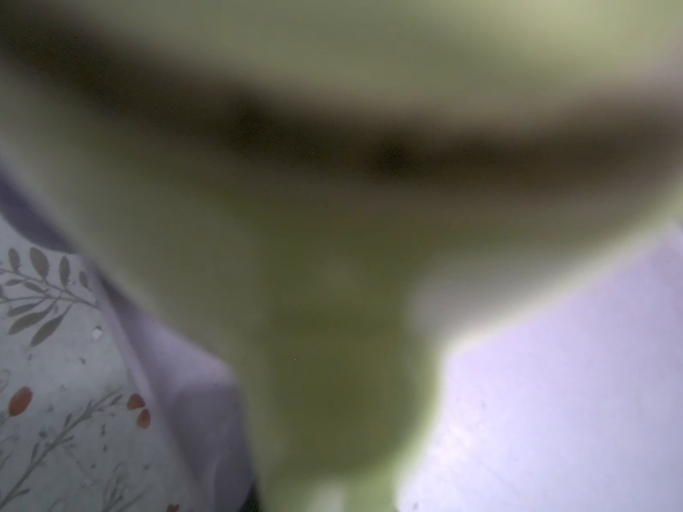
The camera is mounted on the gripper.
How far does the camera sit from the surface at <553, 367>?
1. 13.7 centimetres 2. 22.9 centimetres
1
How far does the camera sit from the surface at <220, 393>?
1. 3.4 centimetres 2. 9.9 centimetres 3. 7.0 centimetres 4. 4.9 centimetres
2
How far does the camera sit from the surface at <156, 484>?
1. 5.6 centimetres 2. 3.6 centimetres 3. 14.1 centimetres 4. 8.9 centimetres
4
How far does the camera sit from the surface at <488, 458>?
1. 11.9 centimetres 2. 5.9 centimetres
1
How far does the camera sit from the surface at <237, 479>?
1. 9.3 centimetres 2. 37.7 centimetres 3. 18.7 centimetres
1
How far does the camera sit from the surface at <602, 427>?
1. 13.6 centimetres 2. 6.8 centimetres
1
